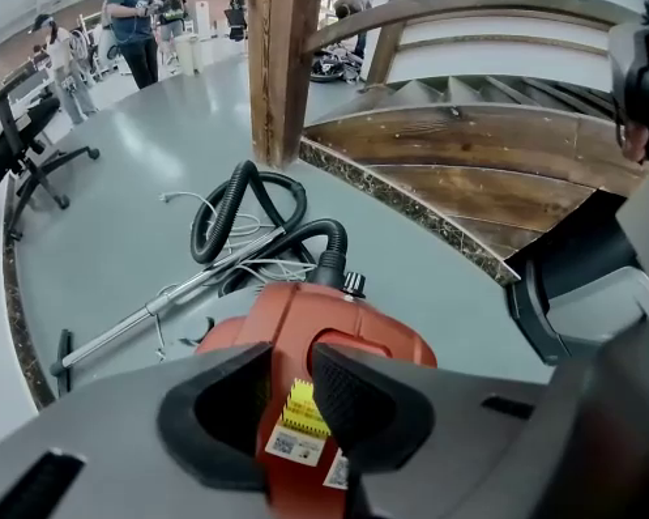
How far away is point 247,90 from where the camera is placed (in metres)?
1.122

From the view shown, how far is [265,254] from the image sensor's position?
0.542 m

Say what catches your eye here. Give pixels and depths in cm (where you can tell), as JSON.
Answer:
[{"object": "vacuum", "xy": [359, 327], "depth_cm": 13.0}, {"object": "office chair", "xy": [18, 140]}]

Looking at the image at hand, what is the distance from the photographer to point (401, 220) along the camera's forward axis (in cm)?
78.6

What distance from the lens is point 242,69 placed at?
55.07 inches

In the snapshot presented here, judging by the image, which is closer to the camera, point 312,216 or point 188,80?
point 312,216

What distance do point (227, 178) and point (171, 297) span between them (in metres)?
0.516

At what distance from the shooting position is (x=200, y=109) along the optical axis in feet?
2.992

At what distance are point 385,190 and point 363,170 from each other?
11.8 centimetres

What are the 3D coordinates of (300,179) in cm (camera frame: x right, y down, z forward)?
(-9.2, -33.4, 77.7)

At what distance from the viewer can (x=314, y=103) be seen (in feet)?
3.850

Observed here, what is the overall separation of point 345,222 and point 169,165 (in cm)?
82.7

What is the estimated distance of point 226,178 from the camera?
27.08 inches

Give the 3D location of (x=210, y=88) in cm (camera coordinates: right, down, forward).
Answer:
(-87.4, -141.1, 109.5)

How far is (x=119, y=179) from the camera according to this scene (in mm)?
565

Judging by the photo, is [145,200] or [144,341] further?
[145,200]

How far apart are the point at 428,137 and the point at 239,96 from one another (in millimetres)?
1325

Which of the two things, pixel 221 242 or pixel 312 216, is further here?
pixel 312 216
